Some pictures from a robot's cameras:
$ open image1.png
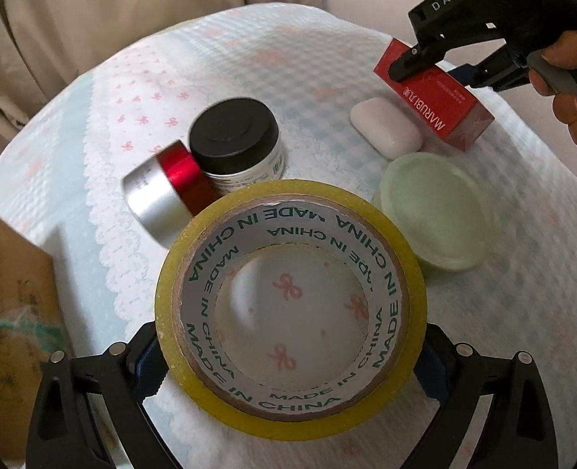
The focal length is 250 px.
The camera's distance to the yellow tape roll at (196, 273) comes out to 0.080 meters.
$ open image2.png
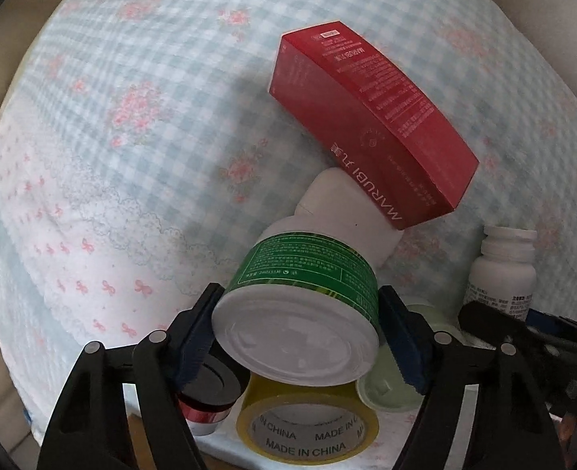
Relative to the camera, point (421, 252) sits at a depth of 0.134 meters.
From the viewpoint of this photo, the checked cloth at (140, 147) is 0.133 meters away.
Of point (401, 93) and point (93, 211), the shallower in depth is point (401, 93).
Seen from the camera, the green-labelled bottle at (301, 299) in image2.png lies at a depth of 0.077 meters.
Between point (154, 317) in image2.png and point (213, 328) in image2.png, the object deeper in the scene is point (154, 317) in image2.png.
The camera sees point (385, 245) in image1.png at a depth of 0.079 meters.
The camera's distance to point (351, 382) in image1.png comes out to 0.068 meters.
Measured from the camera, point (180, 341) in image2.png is 0.074 meters away.
